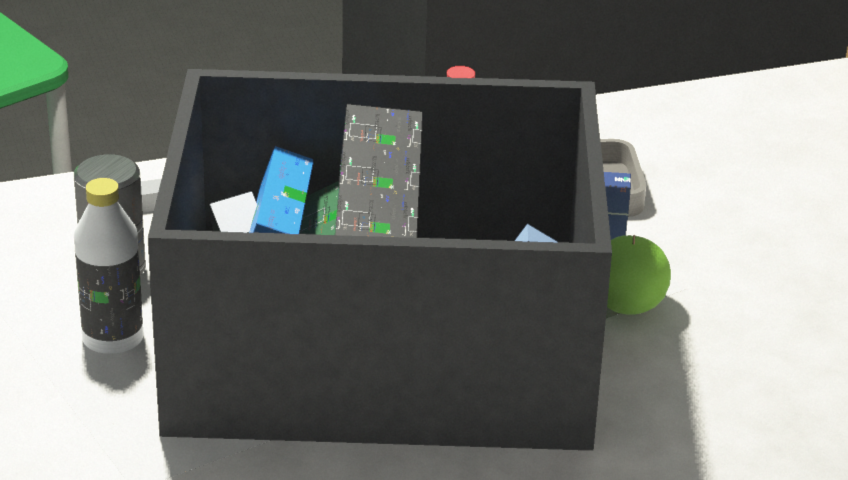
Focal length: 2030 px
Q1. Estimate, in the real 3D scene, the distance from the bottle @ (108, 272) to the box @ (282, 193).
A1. Approx. 0.18m

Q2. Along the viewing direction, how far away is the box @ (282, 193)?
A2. Approx. 1.93m

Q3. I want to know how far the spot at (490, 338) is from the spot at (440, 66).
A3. Approx. 1.43m

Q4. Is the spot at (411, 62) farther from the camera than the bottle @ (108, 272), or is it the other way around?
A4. The spot at (411, 62)

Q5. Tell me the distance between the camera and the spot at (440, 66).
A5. Approx. 3.18m

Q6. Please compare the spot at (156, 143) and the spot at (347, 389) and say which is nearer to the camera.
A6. The spot at (347, 389)

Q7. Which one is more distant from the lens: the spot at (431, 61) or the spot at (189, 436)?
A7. The spot at (431, 61)

